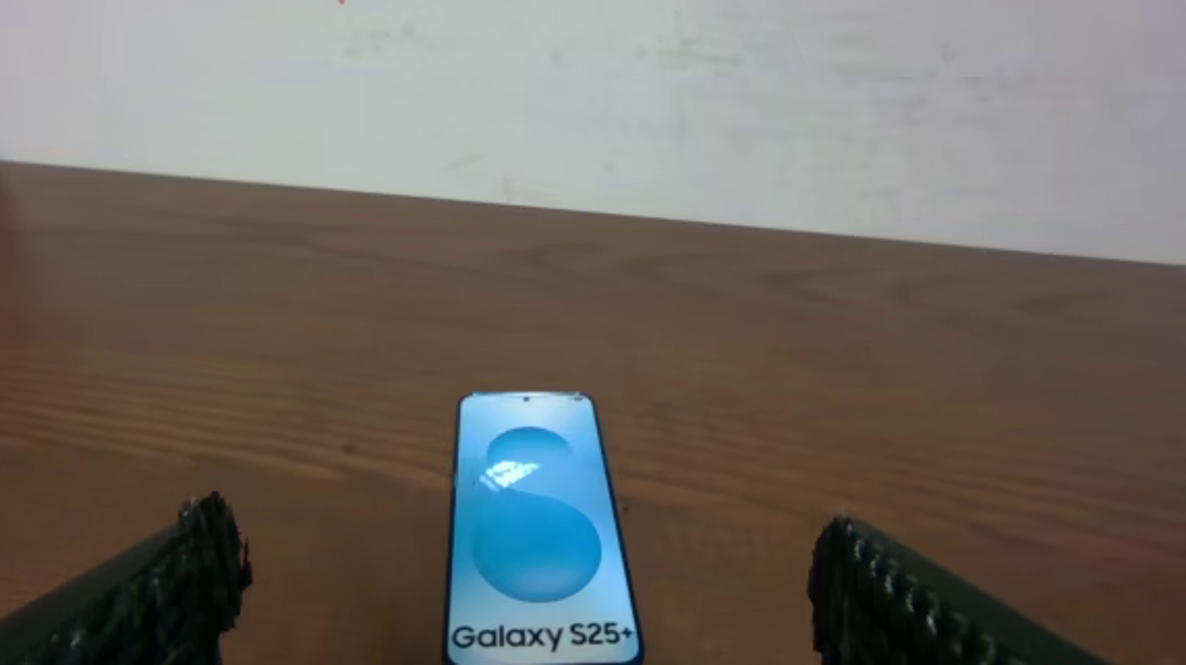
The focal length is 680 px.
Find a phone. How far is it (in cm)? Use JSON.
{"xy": [538, 595], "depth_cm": 26.5}
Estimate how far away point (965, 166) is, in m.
0.570
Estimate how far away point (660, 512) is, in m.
0.315
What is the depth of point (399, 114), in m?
0.573
